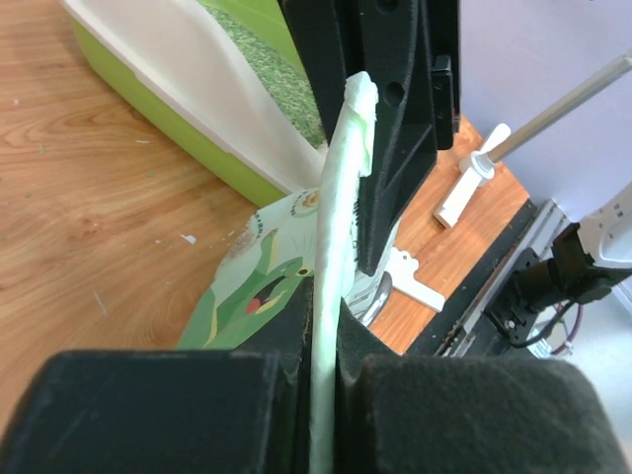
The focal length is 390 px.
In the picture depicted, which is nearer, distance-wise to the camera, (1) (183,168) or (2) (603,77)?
(1) (183,168)

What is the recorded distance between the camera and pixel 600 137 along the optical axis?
0.701 m

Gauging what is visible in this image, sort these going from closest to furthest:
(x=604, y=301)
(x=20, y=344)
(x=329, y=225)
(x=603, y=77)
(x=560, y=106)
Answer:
(x=329, y=225) < (x=20, y=344) < (x=603, y=77) < (x=560, y=106) < (x=604, y=301)

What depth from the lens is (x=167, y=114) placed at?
13.90 inches

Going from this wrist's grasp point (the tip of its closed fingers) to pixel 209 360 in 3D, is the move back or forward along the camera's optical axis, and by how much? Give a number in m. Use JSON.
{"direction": "back", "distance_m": 0.116}

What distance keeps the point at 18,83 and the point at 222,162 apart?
195mm

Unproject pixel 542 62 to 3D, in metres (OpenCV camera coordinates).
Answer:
(0.407, -0.328, 0.703)

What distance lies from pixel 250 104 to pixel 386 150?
192 millimetres

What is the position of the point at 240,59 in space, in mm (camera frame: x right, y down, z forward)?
(-64, -142, 302)

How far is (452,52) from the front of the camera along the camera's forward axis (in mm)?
175

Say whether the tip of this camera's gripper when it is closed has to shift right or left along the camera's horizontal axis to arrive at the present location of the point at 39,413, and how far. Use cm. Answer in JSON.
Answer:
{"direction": "left", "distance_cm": 2.2}

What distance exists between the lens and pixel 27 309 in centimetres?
27.6

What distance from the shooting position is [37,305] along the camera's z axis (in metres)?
0.280

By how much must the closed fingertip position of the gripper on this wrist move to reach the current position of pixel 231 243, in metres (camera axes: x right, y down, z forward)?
(-0.089, -0.016, 0.232)

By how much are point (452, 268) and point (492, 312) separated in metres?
0.080

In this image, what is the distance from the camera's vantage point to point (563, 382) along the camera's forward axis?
33mm

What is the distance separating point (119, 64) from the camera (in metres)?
0.336

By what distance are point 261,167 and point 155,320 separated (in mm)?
155

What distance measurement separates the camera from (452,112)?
0.614 ft

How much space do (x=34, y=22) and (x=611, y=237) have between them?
652mm

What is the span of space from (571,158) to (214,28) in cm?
72.6

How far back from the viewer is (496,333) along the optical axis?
1.702 feet

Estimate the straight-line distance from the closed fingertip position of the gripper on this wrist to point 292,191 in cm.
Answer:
20.3

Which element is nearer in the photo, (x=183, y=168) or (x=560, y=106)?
(x=183, y=168)

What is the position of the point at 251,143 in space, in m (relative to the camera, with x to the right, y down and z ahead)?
(-0.061, -0.083, 0.332)

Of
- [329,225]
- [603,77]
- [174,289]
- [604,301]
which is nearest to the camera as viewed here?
[329,225]
